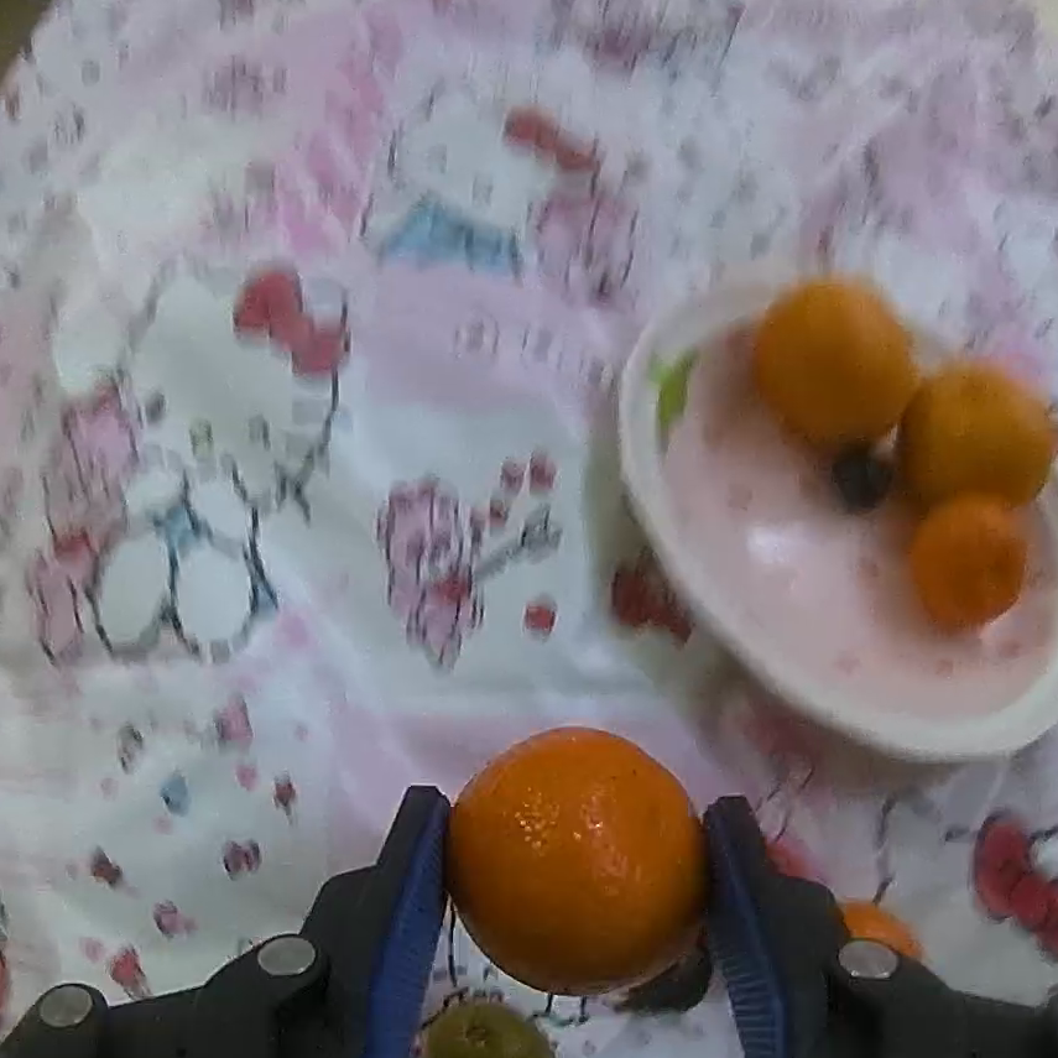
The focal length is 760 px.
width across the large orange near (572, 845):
0.038 m
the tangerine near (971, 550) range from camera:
0.226 m
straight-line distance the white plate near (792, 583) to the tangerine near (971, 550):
0.062 m
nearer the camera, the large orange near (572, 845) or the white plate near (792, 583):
the large orange
